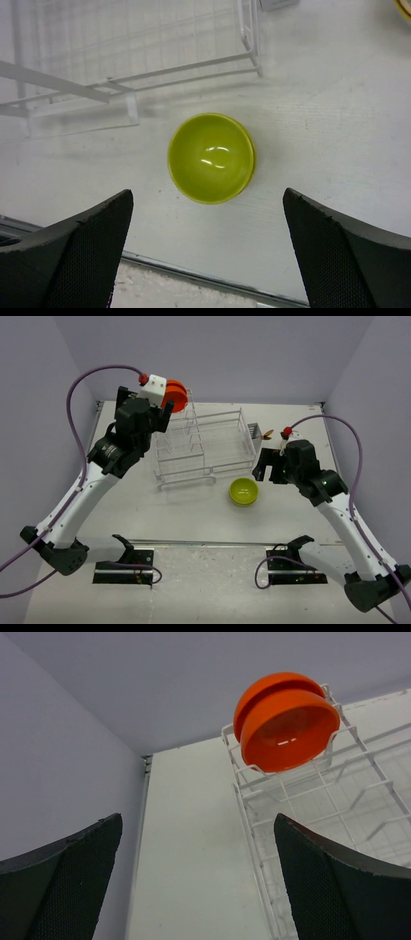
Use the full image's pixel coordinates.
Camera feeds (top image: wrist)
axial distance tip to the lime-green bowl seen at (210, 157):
0.14 m
